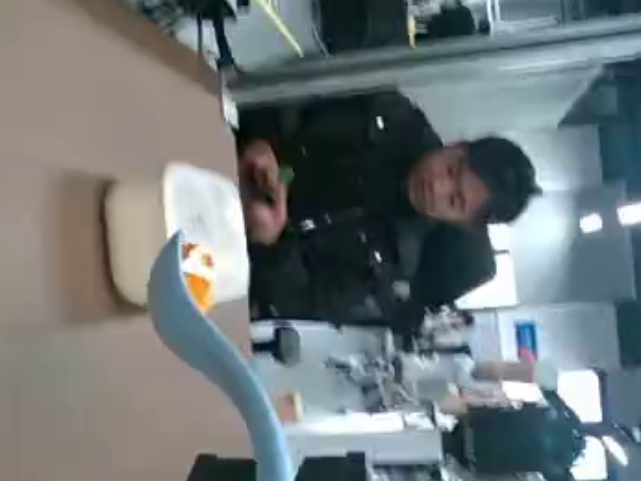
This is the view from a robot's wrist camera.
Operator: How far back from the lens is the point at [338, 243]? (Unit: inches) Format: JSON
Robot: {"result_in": 65.0}
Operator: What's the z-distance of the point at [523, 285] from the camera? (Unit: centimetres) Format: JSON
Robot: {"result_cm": 711.6}
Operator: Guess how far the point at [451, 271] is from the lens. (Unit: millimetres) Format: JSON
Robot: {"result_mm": 1807}
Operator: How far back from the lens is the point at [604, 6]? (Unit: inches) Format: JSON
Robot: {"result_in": 227.3}
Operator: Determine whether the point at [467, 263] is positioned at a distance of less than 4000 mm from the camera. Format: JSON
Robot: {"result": true}
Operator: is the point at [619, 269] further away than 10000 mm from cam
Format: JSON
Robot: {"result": false}
